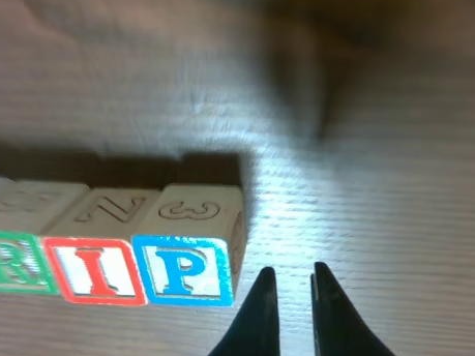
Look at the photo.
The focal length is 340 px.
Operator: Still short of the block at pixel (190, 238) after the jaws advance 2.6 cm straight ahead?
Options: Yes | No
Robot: No
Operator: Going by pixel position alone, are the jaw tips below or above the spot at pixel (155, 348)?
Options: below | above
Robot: above
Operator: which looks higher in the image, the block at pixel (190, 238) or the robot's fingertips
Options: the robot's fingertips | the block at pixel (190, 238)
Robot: the block at pixel (190, 238)
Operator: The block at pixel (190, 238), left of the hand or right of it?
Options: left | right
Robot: left
